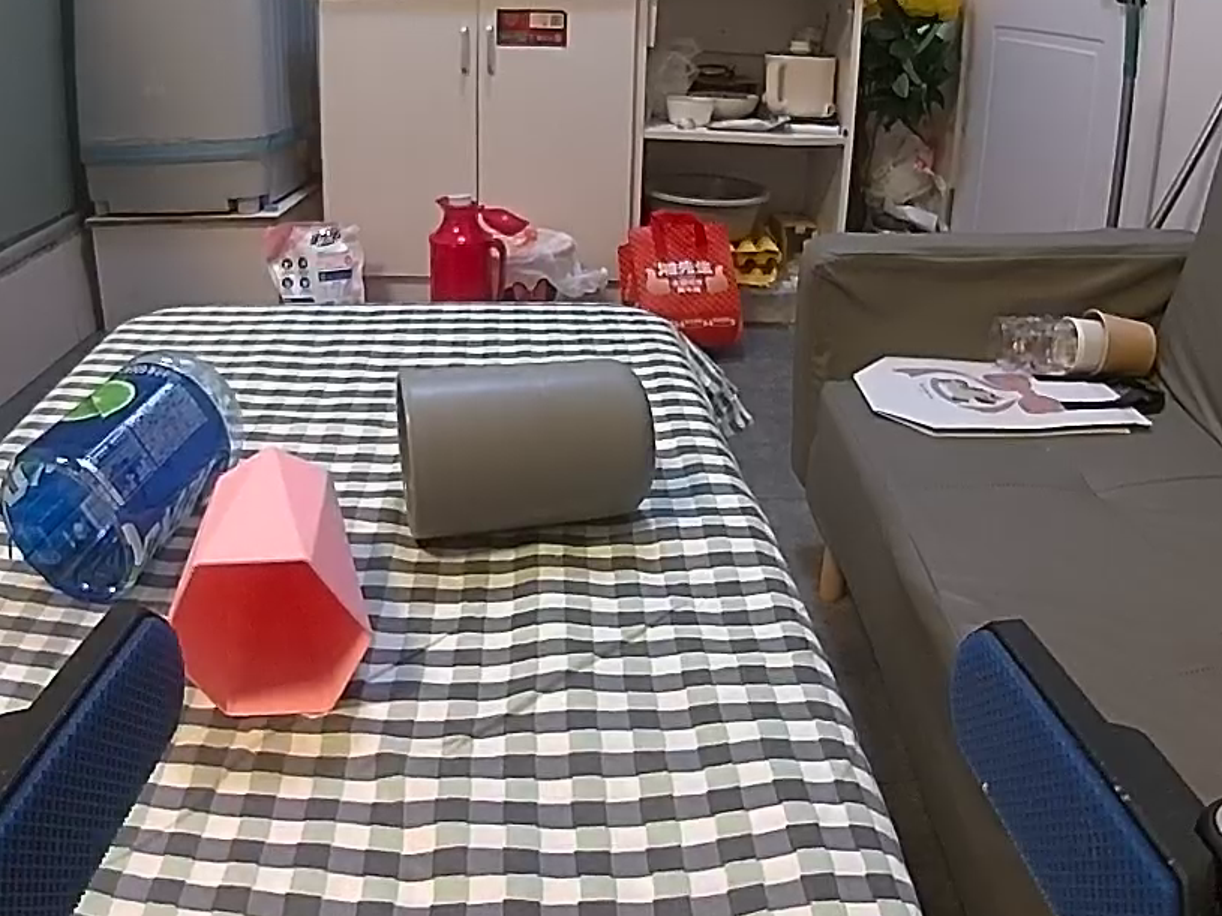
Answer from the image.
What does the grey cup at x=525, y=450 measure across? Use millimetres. Looks like 70 mm.
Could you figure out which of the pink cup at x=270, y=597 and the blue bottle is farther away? The blue bottle sits farther back.
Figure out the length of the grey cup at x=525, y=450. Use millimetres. Looks like 101 mm.
